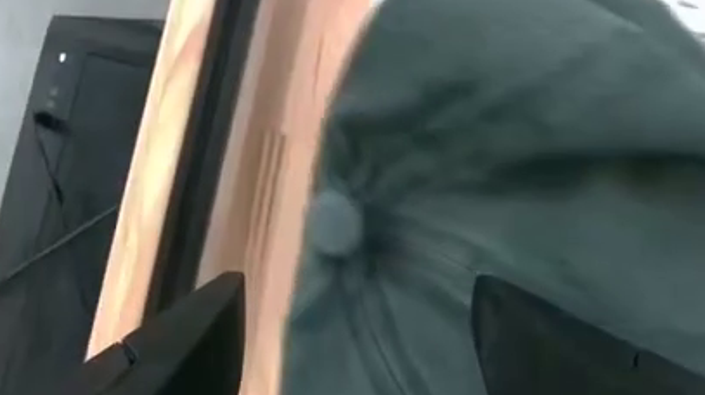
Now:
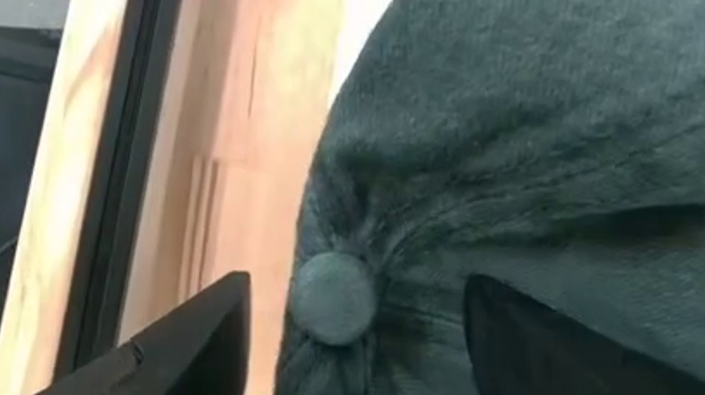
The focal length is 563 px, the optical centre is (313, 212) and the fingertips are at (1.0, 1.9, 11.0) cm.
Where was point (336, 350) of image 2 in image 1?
[335, 261]
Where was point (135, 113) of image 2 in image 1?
[218, 96]
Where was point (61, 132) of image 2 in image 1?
[159, 111]
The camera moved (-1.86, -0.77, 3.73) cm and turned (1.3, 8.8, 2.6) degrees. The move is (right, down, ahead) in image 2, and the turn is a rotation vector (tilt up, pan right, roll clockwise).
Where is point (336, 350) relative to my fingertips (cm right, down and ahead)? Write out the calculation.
Match in image 1: (335, 261)
Lens distortion: small
Without the rotation = (335, 261) rotated by (-1.3, -8.8, -2.6) degrees = (251, 275)
Parallax in x = 251 - 336 = -85 px
Pixels from centre = 251 - 313 = -62 px
Depth = (focal length * move right - pixels from centre * move ahead) / parallax = (563 * (-1.86) - (-62) * 3.73) / (-85) = (-1047.18 - (-231.26)) / (-85) = -815.92 / (-85) = 9.6 cm
Right of the camera = (x - centre x) * depth / focal length = (336 - 313) * 9.6 / 563 = 0.4 cm
Down from the camera = (y - centre y) * depth / focal length = (350 - 212) * 9.6 / 563 = 2.4 cm
Offset = (right, down, depth) - fingertips = (0.4, 2.4, 9.6) - (1.0, 1.9, 11.0) = (-0.6, 0.5, -1.4) cm
Between the fingers? yes
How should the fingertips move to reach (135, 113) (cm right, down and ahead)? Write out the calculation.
Match in image 1: (218, 96)
Lens distortion: small
Without the rotation = (218, 96) rotated by (-1.3, -8.8, -2.6) degrees = (121, 112)
Parallax in x = 121 - 135 = -14 px
Pixels from centre = 121 - 313 = -192 px
Depth = (focal length * move right - pixels from centre * move ahead) / parallax = (563 * (-1.86) - (-192) * 3.73) / (-14) = (-1047.18 - (-716.16)) / (-14) = -331.02 / (-14) = 23.6 cm
Right of the camera = (x - centre x) * depth / focal length = (135 - 313) * 23.6 / 563 = -7.5 cm
Down from the camera = (y - centre y) * depth / focal length = (113 - 212) * 23.6 / 563 = -4.1 cm
Offset = (right, down, depth) - fingertips = (-7.5, -4.1, 23.6) - (1.0, 1.9, 11.0) = (-8.5, -6.0, 12.6) cm
Between the fingers? no
